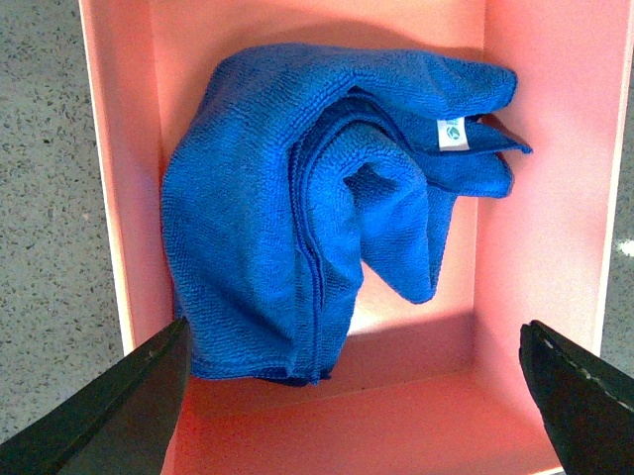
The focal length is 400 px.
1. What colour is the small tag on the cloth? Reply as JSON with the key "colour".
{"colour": "white"}
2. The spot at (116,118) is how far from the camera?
around 14.9 centimetres
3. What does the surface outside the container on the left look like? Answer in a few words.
Grey and speckled
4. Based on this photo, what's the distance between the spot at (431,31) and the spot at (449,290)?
around 18.7 centimetres
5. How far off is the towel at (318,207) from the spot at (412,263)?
around 8.1 centimetres
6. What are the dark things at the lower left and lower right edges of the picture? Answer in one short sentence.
They are the fingers of the gripper.
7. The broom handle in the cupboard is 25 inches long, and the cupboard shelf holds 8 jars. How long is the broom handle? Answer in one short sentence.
The broom handle is 25 inches long.
